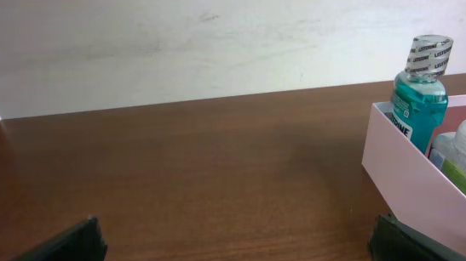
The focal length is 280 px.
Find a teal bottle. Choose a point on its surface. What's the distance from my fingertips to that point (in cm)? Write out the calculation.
Where the fingertips would meet: pixel (236, 231), depth ≈ 9.5 cm
Teal bottle: pixel (419, 99), depth ≈ 25.3 cm
Forward = object depth − fingertip depth = 25.3 − 9.5 = 15.8 cm
Right of the fingertips ≈ 16.7 cm
Down from the fingertips ≈ -6.5 cm
Distance = √(forward² + right² + down²) = √(15.8² + 16.7² + (-6.5)²) = 23.9 cm
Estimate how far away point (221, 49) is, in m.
0.565
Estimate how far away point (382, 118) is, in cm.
30.7
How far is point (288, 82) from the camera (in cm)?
60.3
